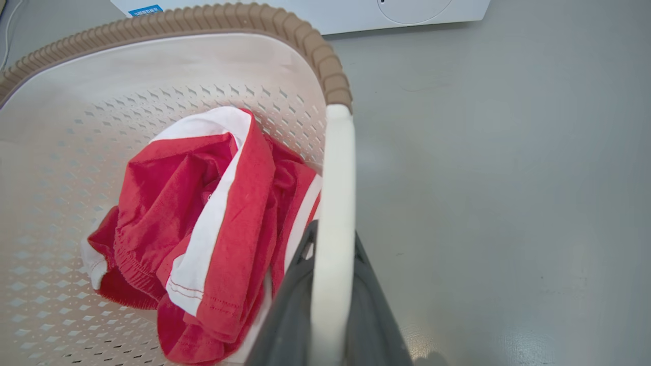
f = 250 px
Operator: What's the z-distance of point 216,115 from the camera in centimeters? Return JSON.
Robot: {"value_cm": 19.0}
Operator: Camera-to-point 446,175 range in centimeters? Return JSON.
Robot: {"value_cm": 37.3}
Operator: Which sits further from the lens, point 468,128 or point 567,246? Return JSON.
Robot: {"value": "point 468,128"}
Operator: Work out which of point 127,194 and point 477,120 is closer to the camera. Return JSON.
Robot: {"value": "point 127,194"}
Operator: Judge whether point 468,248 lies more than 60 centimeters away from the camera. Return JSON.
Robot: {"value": false}
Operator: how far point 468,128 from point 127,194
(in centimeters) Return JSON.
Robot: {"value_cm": 43.3}
